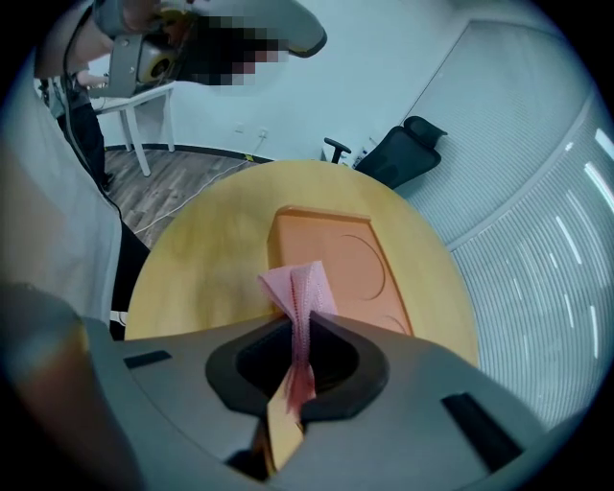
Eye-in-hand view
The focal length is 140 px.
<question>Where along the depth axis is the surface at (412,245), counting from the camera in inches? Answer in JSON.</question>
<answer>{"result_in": 15.3}</answer>
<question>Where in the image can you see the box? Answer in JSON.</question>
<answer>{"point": [331, 254]}</answer>
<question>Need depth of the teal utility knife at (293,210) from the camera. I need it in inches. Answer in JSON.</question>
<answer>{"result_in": null}</answer>
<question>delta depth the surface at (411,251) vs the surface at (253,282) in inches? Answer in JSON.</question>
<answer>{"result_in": 7.2}</answer>
